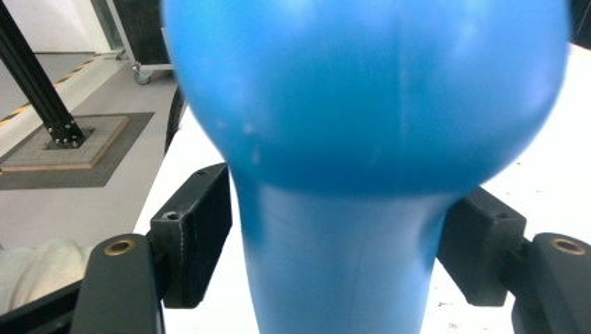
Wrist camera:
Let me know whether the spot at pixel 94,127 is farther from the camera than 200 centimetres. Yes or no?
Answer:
No.
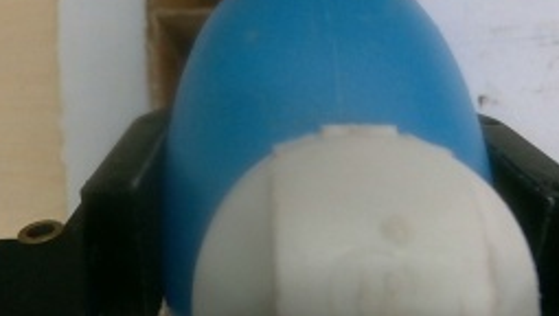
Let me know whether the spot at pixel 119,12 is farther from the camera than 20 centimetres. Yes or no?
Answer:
Yes.
